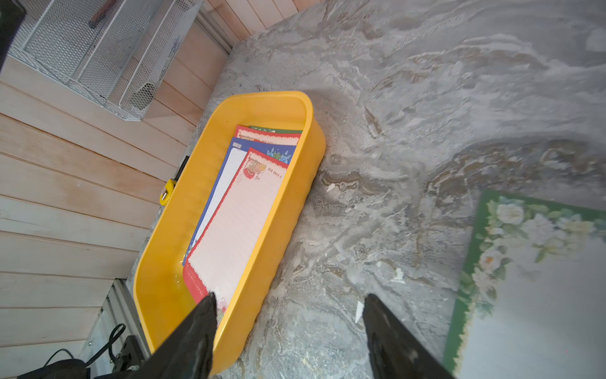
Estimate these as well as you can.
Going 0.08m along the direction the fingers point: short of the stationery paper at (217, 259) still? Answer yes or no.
yes
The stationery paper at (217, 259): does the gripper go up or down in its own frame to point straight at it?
down
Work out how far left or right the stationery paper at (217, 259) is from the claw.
left 12.3cm
